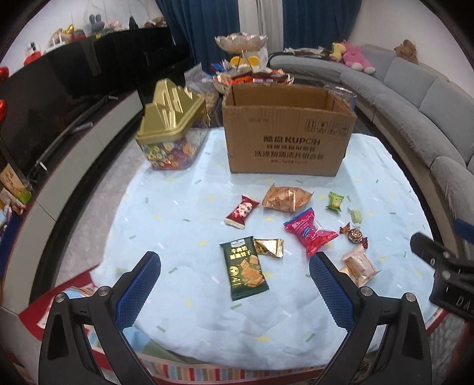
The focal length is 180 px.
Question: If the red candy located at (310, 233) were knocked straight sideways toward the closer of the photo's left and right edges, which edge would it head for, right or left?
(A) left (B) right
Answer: B

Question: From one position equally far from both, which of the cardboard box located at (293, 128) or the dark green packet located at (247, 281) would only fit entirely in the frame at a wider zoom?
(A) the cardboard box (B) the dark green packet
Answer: A

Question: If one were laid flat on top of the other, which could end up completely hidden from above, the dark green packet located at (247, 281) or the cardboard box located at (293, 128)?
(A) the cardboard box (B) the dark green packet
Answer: B

